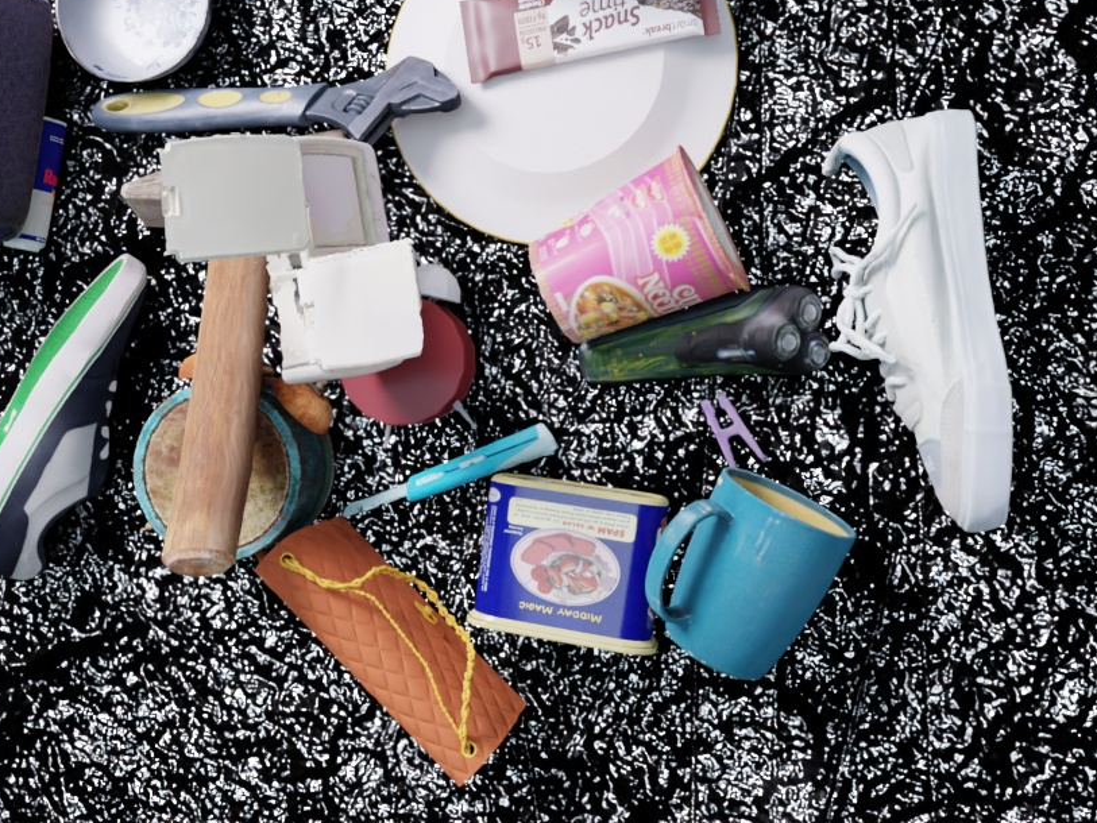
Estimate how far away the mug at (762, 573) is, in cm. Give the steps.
Edges: (795, 490), (687, 653)
Physical size ≈ 11.3 cm
Size in the image = √((795 - 687)² + (653 - 490)²) = 196 px
Focal length ≈ 1240 px
Distance = focal length · physical size / size in the image = 1240 · 11.3 / 196 = 71.5 cm
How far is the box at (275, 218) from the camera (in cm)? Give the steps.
Edges: (167, 251), (413, 253)
Physical size ≈ 13.5 cm
Size in the image = √((413 - 167)² + (253 - 251)²) = 246 px
Distance = focal length · physical size / size in the image = 1240 · 13.5 / 246 = 68.0 cm
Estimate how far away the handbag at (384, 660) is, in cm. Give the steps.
Edges: (297, 530), (500, 745)
Physical size ≈ 18.2 cm
Size in the image = √((500 - 297)² + (745 - 530)²) = 296 px
Distance = focal length · physical size / size in the image = 1240 · 18.2 / 296 = 76.2 cm
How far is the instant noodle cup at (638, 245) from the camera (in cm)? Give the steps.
Edges: (545, 304), (720, 216)
Physical size ≈ 11.9 cm
Size in the image = √((720 - 545)² + (304 - 216)²) = 196 px
Distance = focal length · physical size / size in the image = 1240 · 11.9 / 196 = 75.3 cm
